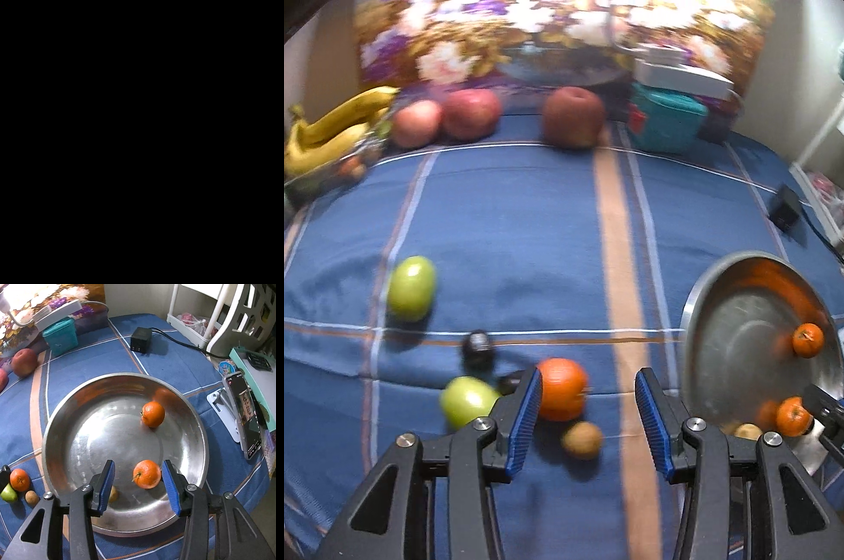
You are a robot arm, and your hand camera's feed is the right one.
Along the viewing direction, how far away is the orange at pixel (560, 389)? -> Around 144 mm.
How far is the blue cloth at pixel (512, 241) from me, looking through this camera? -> Around 223 mm.
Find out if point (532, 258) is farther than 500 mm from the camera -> Nope.
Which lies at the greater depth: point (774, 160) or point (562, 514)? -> Point (774, 160).
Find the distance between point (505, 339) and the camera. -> Around 187 mm.
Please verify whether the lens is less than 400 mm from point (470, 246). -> Yep.
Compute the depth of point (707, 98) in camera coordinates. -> Around 287 mm.
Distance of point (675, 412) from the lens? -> Around 78 mm.
